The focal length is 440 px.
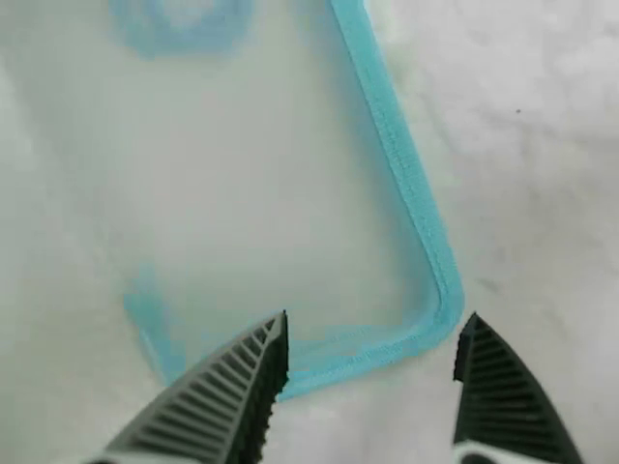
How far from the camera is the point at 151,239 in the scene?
0.191m

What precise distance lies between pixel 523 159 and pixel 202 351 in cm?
15.6

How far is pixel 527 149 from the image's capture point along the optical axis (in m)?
0.169

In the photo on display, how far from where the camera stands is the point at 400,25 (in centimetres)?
16.8

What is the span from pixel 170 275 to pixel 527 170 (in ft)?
0.503

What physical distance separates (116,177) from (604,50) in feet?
0.656

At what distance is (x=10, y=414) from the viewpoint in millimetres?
210

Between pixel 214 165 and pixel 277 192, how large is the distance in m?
0.029

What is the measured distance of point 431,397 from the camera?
187 millimetres

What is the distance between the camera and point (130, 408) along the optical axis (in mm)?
203

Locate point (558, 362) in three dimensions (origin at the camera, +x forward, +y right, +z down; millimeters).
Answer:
(179, 101, 52)

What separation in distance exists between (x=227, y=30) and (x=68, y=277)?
0.420 feet

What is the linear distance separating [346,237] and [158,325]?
9.4cm

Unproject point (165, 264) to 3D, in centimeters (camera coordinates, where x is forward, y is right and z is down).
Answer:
(19.2, -6.3, 1.4)

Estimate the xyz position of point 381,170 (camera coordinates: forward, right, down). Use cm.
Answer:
(17.6, 2.9, -2.5)

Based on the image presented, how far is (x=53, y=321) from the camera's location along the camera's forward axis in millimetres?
200

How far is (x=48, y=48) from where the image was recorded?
184 millimetres

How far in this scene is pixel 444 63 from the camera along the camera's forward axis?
168 millimetres
